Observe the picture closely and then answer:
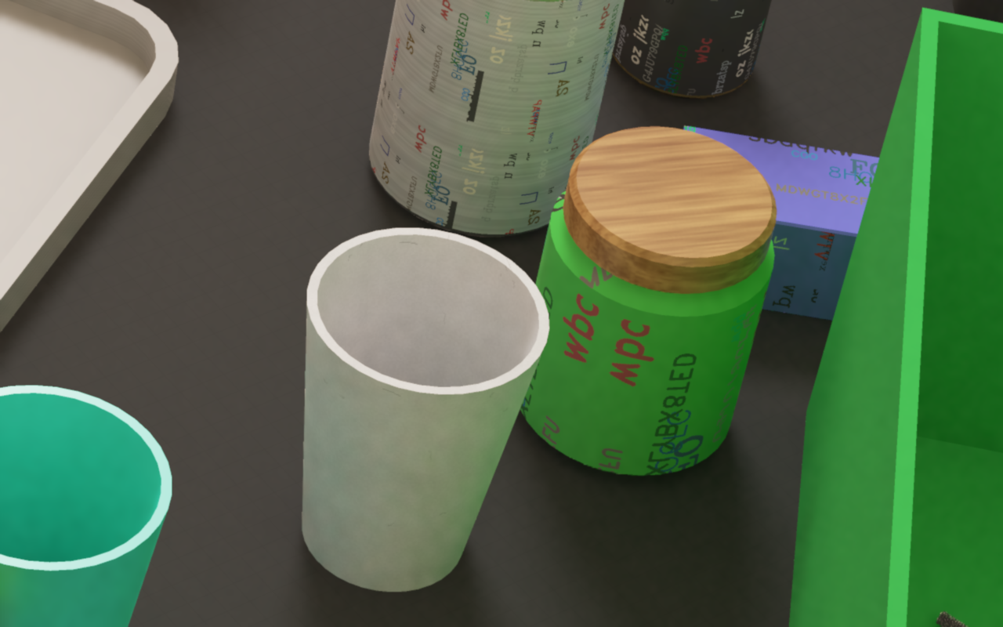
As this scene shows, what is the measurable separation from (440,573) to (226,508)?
70 mm

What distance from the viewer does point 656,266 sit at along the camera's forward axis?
133.6cm

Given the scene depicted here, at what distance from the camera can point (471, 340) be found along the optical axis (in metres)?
1.340

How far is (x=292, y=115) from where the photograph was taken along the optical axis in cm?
150.5

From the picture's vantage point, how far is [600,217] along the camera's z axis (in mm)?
1344

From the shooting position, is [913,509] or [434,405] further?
[913,509]

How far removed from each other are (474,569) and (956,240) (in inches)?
7.24

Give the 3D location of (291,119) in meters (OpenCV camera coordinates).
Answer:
(-0.072, -0.067, 1.504)

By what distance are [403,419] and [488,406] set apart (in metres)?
0.026

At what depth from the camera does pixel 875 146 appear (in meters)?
1.545

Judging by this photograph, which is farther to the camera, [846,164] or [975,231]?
[846,164]

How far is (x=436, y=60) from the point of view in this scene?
1428 mm

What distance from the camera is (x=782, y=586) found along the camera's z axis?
137.3cm

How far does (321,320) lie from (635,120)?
25.1cm

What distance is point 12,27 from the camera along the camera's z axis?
151.1cm

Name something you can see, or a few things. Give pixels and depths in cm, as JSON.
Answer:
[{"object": "cup", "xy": [397, 437], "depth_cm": 128.9}]

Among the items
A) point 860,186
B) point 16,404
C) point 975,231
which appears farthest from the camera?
point 860,186

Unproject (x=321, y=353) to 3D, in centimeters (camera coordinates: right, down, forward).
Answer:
(-5.3, 1.2, 128.7)
